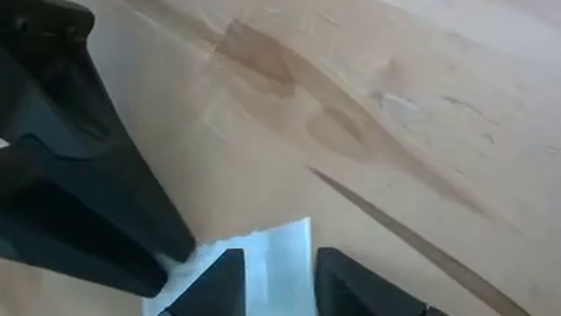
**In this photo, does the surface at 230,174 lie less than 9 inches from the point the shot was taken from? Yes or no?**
Yes

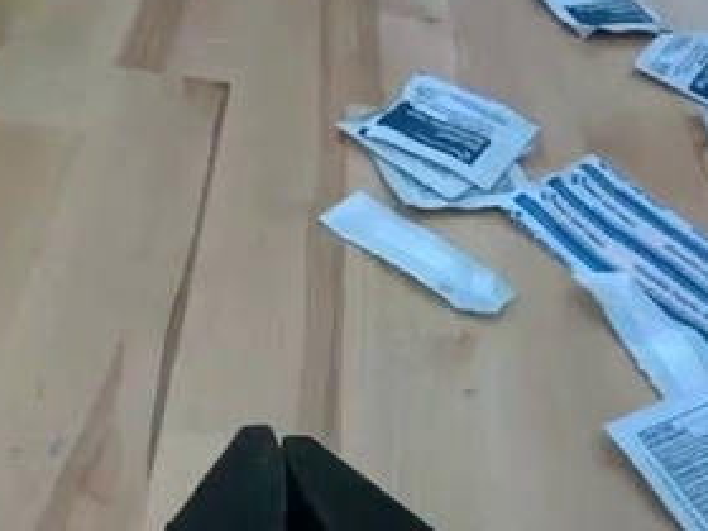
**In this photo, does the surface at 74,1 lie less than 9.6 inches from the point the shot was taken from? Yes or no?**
No

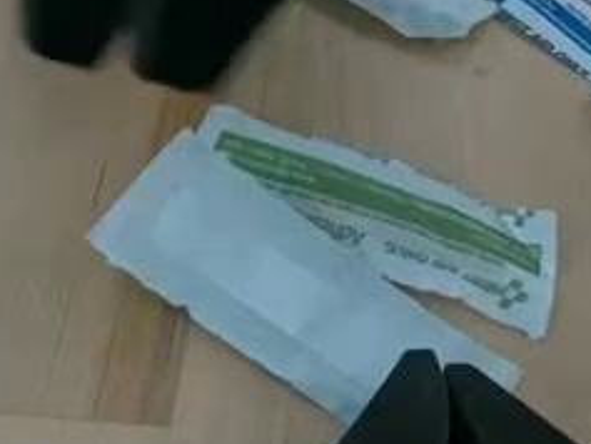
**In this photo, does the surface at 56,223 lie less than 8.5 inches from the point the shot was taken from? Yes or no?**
Yes

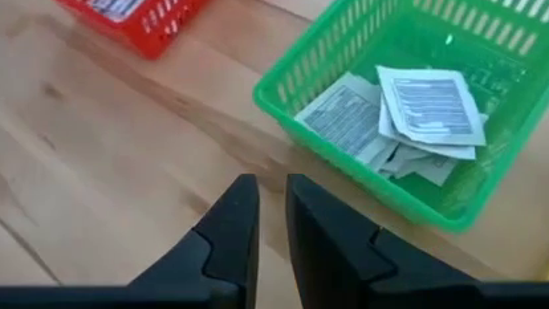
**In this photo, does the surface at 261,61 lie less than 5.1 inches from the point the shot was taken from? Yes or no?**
No

